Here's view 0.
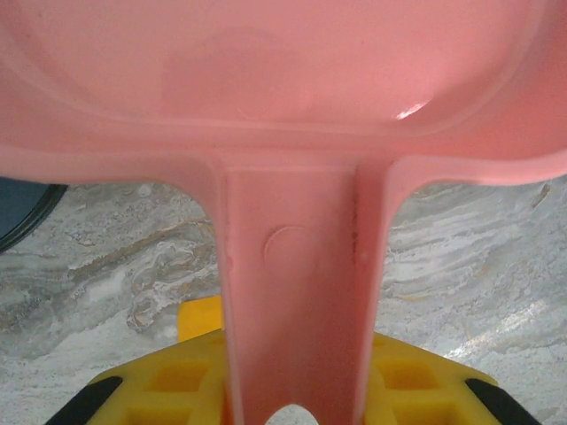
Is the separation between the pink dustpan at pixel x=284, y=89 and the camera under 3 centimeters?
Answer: No
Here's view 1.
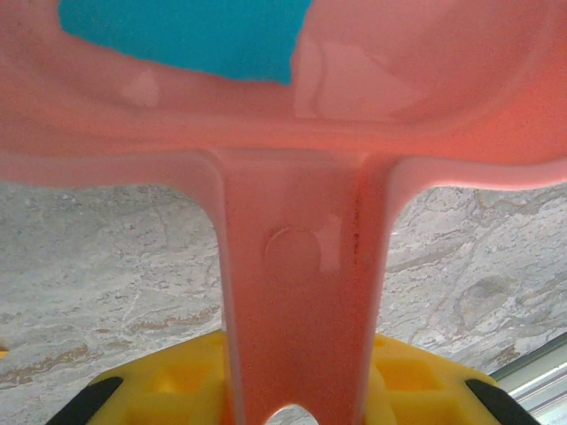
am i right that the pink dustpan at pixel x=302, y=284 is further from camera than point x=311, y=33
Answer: No
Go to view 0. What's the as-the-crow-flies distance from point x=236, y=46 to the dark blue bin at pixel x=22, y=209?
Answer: 26.2 centimeters
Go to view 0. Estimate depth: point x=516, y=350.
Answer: 27.0 centimeters
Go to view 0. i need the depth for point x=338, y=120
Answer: 8.3 centimeters
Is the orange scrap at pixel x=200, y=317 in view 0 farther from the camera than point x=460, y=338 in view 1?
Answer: Yes
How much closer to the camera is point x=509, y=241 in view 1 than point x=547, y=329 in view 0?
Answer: 12.2 centimeters
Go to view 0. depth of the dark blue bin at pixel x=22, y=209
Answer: 25.9 centimeters
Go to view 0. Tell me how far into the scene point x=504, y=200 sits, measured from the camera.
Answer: 28.2 centimeters
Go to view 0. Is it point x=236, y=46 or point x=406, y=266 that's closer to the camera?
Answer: Point x=236, y=46
